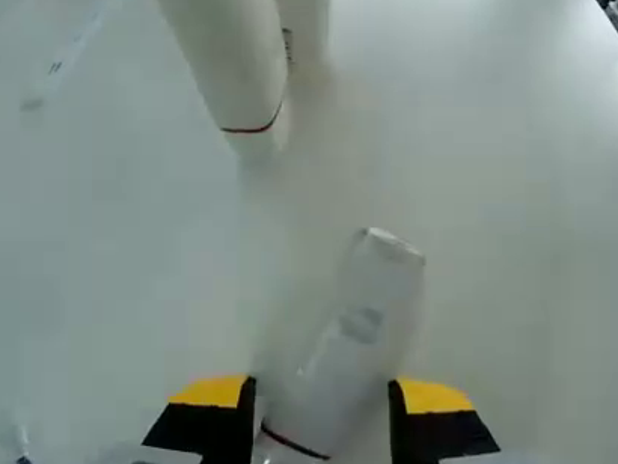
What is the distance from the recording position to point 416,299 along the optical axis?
17.8cm

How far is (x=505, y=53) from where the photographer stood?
0.905 feet

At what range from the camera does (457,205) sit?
7.98 inches

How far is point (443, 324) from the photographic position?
0.172m

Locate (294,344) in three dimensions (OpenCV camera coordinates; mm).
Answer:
(-9, 64, 175)

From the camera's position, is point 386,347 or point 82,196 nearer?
point 386,347

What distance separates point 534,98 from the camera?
244 mm

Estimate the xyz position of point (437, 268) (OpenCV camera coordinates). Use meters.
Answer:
(0.080, 0.023, 0.186)

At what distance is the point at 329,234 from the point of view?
201 mm

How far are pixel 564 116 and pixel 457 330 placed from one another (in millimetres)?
257

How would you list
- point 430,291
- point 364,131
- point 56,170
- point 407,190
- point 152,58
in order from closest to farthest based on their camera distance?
point 430,291, point 407,190, point 364,131, point 56,170, point 152,58

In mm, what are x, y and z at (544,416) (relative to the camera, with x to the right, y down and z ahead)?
(151, 120, 138)

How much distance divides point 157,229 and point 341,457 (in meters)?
0.192

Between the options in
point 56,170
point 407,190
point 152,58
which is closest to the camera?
point 407,190

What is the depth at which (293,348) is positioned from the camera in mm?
173

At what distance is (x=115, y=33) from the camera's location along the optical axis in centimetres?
37.5

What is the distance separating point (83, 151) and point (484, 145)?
376 mm

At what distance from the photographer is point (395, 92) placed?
9.85 inches

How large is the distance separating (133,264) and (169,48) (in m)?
0.275

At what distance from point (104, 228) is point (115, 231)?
1.3cm

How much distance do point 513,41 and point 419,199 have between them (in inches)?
11.64

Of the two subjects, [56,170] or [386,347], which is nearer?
[386,347]

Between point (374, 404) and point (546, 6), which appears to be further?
point (546, 6)
